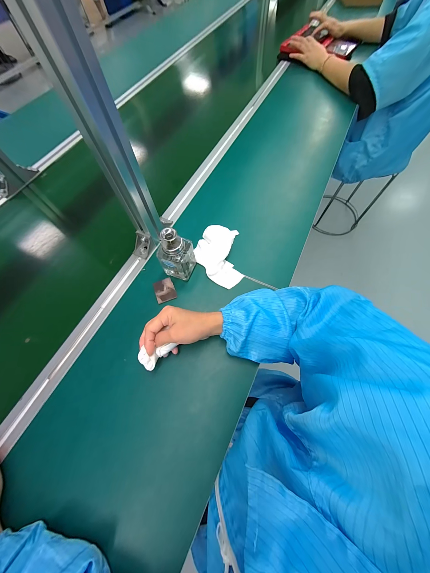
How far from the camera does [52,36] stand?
0.179 m

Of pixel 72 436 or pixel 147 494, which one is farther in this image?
pixel 72 436

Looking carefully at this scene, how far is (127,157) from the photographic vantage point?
295 millimetres

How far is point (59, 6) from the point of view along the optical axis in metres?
0.172

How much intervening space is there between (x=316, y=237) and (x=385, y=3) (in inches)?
46.40

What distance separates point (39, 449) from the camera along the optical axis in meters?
0.315

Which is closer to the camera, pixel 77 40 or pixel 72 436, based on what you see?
pixel 77 40

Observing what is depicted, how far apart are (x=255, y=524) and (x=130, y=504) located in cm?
24.5

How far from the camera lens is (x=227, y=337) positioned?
13.00 inches

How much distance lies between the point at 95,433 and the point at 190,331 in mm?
234

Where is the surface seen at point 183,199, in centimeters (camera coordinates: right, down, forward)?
(-8.2, -22.3, 51.7)

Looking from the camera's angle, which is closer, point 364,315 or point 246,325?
point 364,315

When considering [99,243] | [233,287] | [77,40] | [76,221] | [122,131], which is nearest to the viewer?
[77,40]

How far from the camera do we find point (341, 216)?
53.19 inches

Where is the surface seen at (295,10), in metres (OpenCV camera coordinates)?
(0.660, -2.250, 1.647)

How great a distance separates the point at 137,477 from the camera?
30.7 centimetres

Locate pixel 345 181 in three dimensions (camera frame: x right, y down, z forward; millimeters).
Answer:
(633, -511, 979)

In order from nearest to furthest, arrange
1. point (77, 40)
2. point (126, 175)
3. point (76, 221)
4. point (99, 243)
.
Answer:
point (77, 40) → point (126, 175) → point (76, 221) → point (99, 243)

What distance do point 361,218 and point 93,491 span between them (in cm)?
163.3

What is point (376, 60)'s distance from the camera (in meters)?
0.598

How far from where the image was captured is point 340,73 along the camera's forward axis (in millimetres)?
668

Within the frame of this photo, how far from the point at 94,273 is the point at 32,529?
27.02 inches

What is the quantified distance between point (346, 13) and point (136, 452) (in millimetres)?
1944
